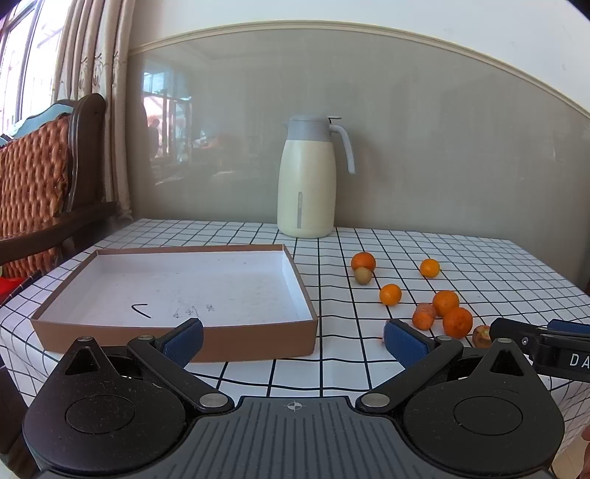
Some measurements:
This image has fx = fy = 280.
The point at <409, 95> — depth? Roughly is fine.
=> approx. 59 cm
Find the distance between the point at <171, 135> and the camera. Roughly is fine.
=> approx. 68 cm
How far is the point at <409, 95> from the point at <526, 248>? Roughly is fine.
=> approx. 64 cm
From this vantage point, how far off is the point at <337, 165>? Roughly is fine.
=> approx. 68 cm
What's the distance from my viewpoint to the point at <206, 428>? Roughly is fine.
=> approx. 5 cm
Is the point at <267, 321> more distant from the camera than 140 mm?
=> yes
